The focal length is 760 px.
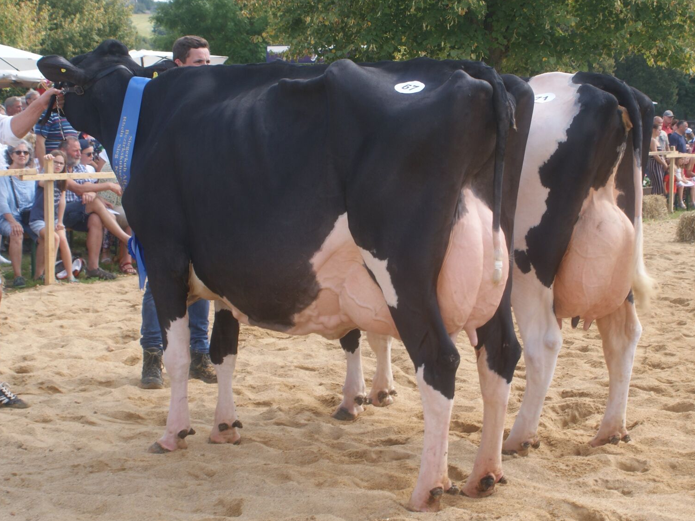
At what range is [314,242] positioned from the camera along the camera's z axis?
3.53m

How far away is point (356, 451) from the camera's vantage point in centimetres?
427

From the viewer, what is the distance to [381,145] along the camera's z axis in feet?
10.9

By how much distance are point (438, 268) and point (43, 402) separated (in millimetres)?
3225

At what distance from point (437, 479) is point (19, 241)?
7139 mm

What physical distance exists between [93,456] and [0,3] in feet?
85.5

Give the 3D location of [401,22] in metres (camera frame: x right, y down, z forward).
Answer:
(0.86, -3.78, 12.12)

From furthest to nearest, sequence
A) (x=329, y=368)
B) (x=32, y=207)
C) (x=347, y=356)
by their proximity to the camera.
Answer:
1. (x=32, y=207)
2. (x=329, y=368)
3. (x=347, y=356)

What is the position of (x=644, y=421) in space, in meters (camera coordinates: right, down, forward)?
(1.80, 0.98, 4.62)

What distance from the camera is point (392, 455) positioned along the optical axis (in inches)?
166

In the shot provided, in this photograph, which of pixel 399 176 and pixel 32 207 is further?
pixel 32 207

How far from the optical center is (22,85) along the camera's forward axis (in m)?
21.5

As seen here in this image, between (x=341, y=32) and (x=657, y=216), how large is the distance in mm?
7460

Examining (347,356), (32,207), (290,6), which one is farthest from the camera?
(290,6)

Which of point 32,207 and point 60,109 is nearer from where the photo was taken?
point 60,109

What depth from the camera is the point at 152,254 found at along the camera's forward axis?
166 inches

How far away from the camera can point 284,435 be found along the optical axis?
4.60 m

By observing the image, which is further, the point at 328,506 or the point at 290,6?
the point at 290,6

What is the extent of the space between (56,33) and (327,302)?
38.0 meters

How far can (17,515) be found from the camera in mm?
3412

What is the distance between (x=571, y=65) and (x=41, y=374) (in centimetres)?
1099

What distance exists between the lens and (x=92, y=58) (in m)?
4.67

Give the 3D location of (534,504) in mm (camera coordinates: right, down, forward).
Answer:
(839, 1098, 3433)
